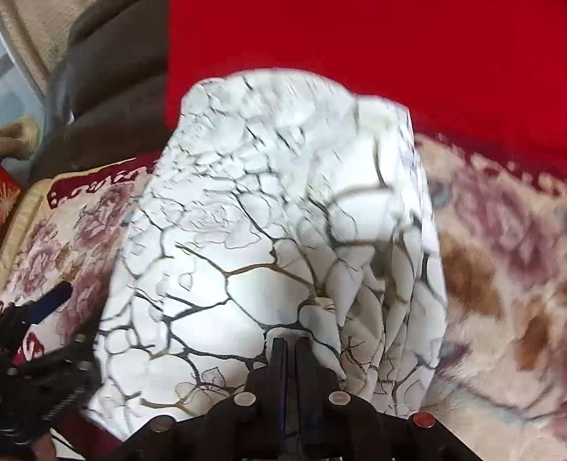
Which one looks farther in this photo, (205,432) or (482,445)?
(482,445)

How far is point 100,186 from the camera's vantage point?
45.6 centimetres

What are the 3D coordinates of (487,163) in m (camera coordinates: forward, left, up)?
(0.269, -0.258, 0.099)

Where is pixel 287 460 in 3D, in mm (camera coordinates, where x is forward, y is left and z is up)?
(77, -1, -88)

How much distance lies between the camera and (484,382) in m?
0.116

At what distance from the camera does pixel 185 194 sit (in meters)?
0.203

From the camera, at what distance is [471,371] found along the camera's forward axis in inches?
4.92

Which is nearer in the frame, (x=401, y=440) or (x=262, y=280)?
(x=401, y=440)

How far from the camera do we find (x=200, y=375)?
0.114 meters

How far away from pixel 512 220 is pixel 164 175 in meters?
0.349

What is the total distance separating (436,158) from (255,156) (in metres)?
0.208

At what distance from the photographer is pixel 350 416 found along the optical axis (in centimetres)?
6.2

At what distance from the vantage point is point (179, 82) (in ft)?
1.329

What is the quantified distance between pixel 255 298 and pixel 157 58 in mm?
557

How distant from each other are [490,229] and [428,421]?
219 millimetres

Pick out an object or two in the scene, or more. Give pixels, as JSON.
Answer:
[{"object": "white garment", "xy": [265, 237]}]

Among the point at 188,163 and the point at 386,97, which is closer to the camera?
the point at 188,163

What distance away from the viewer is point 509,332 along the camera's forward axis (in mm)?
137
